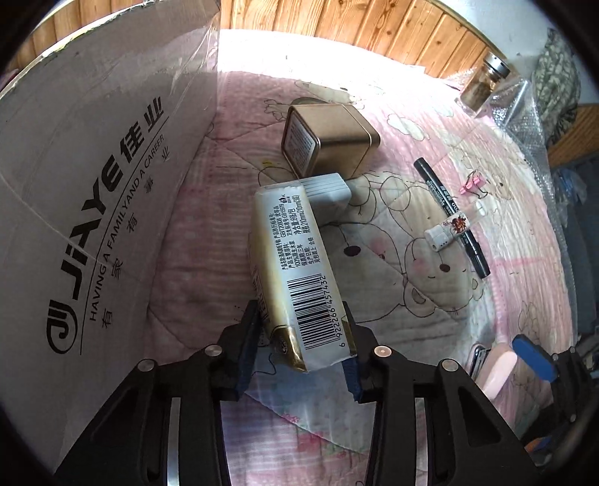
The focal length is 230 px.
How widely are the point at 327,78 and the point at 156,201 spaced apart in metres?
0.278

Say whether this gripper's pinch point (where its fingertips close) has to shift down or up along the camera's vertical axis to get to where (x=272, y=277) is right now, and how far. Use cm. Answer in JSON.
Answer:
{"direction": "up", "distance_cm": 2.3}

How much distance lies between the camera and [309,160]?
142 millimetres

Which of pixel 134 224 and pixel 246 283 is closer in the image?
pixel 134 224

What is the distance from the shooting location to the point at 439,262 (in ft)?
0.542

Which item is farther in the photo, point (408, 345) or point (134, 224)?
point (408, 345)

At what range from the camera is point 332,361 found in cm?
7.7

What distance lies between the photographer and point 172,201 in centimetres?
13.1

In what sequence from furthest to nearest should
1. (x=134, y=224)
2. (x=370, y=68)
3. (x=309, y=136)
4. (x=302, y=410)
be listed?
(x=370, y=68)
(x=309, y=136)
(x=302, y=410)
(x=134, y=224)

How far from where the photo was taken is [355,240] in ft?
0.511

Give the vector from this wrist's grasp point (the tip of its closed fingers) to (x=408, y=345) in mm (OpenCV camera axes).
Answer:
(76, 31, 3)

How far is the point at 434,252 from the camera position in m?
0.168

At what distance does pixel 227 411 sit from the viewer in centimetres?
9.9

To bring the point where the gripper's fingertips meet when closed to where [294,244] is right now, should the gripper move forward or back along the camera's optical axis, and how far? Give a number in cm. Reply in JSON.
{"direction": "back", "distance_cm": 3.7}

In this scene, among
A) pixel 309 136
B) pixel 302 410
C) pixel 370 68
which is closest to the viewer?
pixel 302 410

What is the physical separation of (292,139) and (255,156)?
33mm

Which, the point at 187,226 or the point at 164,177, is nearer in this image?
the point at 164,177

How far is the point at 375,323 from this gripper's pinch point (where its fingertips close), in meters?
0.053

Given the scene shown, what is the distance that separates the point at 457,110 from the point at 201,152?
52.6 cm

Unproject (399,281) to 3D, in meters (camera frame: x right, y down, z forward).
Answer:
(0.073, 0.024, 0.151)

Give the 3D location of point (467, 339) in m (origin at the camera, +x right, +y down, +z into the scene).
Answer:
(0.144, 0.077, 0.143)

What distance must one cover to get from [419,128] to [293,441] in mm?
351

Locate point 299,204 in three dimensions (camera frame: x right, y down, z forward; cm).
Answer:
(0.1, -1.9, 10.1)

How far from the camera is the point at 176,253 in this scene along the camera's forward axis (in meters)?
0.128

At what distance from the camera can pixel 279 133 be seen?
0.183 m

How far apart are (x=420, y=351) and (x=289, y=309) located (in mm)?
114

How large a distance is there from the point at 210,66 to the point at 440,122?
0.342 metres
